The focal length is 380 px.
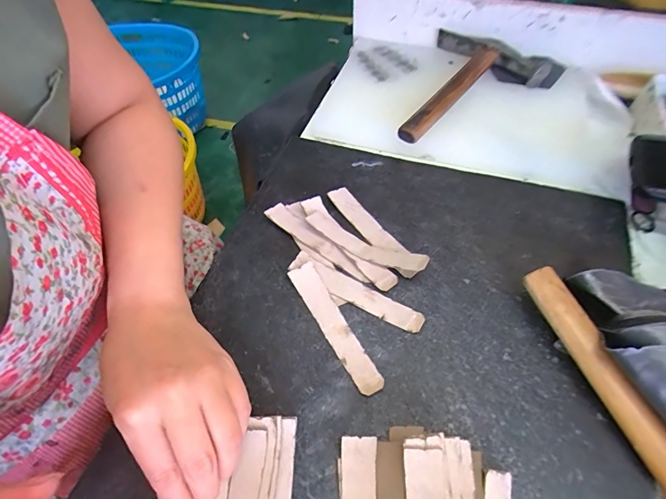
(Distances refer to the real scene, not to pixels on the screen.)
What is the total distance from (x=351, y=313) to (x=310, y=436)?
3.71 inches

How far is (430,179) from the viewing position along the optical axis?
0.385m

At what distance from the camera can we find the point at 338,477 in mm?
237

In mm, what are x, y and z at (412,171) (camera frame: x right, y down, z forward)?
(83, -81, 396)

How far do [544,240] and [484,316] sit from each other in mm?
99

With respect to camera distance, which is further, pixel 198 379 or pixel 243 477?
pixel 243 477

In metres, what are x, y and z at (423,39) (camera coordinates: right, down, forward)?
(0.123, -0.288, 0.519)

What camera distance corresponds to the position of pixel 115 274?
256 millimetres

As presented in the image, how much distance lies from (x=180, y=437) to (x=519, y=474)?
0.205 meters

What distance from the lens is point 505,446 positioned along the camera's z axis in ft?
0.810

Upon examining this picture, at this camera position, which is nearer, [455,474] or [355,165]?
[455,474]

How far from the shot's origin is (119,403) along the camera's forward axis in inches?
7.68

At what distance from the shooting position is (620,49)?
0.410 m

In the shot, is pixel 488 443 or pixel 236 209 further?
pixel 236 209

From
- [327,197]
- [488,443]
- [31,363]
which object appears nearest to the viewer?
[31,363]

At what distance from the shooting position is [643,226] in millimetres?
356

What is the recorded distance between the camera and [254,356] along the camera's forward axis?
29.0 cm

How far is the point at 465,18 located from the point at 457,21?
0.040 feet

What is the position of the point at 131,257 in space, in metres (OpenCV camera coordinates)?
(-0.139, 0.006, 0.262)

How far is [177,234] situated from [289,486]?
0.189 meters

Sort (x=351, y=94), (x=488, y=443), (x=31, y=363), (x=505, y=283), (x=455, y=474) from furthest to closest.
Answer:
1. (x=351, y=94)
2. (x=505, y=283)
3. (x=488, y=443)
4. (x=455, y=474)
5. (x=31, y=363)

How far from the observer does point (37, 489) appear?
0.170 metres

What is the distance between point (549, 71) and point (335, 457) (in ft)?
1.464
